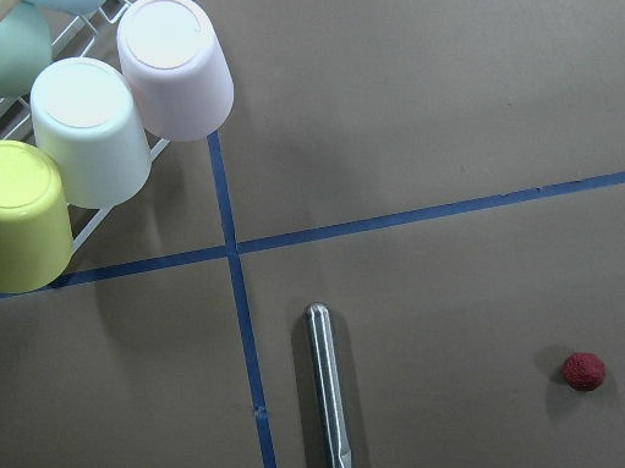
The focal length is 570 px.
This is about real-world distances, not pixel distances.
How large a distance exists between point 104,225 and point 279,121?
0.171 meters

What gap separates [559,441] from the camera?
0.454 meters

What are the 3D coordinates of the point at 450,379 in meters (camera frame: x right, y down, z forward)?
(0.112, 0.118, 0.460)

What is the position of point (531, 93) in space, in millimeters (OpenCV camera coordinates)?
(190, -122, 502)

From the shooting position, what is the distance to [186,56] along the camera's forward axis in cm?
33.8

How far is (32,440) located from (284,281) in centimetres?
23.7

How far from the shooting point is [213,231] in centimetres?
47.4

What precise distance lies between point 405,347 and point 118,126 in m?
0.277

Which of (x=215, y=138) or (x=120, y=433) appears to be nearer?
(x=120, y=433)

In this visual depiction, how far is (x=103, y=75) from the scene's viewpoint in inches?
13.24

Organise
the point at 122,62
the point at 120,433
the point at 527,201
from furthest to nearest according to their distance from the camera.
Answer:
the point at 527,201 > the point at 120,433 > the point at 122,62

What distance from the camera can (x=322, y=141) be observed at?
49.0cm

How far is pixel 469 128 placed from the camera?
49.5 centimetres

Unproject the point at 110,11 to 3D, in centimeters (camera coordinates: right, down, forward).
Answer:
(-17.6, -19.4, 50.0)

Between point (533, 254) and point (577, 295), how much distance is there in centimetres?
4.9

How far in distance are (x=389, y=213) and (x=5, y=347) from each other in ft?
1.093

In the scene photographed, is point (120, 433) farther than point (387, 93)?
No

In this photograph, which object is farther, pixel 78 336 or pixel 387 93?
pixel 387 93

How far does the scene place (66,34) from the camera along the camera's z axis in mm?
486

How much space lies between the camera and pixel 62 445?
1.450 feet

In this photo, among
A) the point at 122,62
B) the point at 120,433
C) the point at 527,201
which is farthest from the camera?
the point at 527,201

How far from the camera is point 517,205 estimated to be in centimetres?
48.5

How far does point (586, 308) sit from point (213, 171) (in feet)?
1.085
